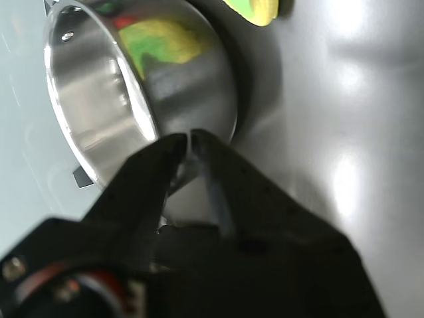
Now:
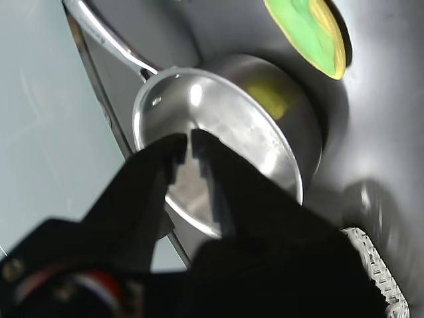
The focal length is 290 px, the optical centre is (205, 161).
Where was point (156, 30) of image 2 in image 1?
out of view
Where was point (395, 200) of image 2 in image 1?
[331, 213]
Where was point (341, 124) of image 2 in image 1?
[269, 92]
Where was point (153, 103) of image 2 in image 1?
[64, 38]
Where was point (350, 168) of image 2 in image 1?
[278, 155]
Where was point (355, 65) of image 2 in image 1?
[296, 14]
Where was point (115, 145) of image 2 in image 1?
hidden
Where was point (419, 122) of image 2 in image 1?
[383, 115]
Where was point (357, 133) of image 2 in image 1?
[289, 109]
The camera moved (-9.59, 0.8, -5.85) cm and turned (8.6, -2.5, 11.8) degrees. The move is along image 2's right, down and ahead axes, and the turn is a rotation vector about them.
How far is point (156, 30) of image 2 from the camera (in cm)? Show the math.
In image 1: out of view, so can't triangulate
Depth: about 36.0 cm
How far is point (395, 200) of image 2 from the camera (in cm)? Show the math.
In image 1: (331, 213)
Lens distortion: too large to triangulate
Depth: about 27.5 cm
